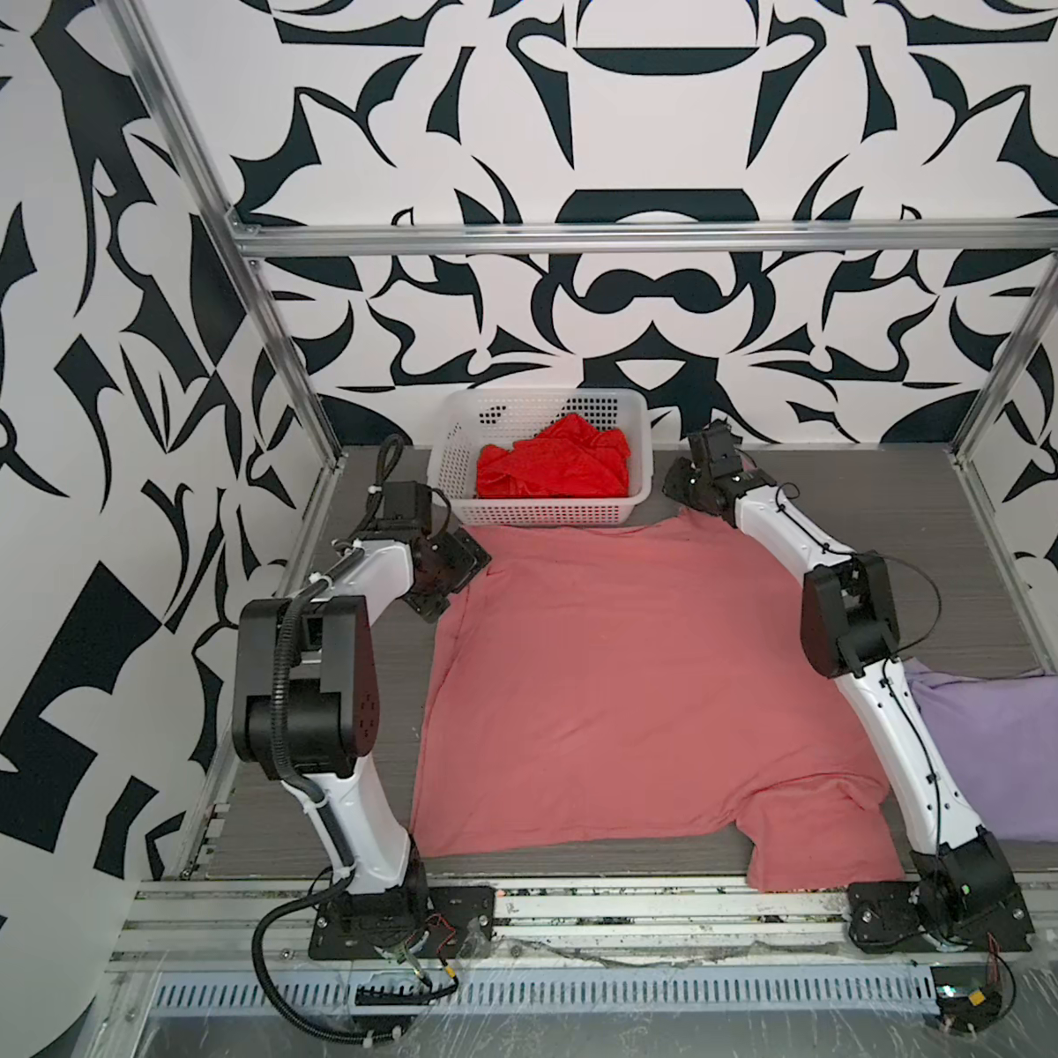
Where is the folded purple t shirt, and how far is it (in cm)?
(1030, 748), 86.1 cm
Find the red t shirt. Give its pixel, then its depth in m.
(571, 456), 1.143 m
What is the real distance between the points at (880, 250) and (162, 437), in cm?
101.7
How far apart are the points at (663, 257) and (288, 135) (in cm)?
52.2
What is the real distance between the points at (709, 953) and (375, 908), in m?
0.362
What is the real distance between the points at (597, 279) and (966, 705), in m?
0.809
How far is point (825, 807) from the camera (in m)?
0.829
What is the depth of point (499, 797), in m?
0.848
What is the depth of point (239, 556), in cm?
100.6
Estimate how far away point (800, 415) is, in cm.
124.2
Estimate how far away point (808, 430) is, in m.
1.237
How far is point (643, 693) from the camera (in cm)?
93.3
